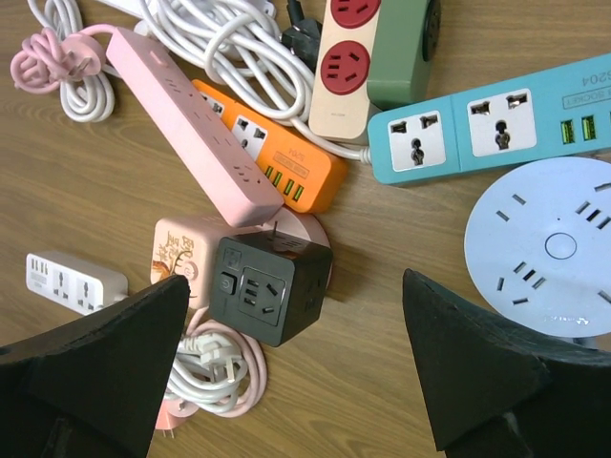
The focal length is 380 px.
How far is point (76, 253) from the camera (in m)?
0.47
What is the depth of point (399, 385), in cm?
28.7
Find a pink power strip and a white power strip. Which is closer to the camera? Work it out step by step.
Pink power strip: at (244, 197), depth ~ 25.2 cm
White power strip: at (83, 286), depth ~ 42.0 cm
Comparison: 25.2 < 42.0
Answer: pink power strip
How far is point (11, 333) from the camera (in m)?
0.57
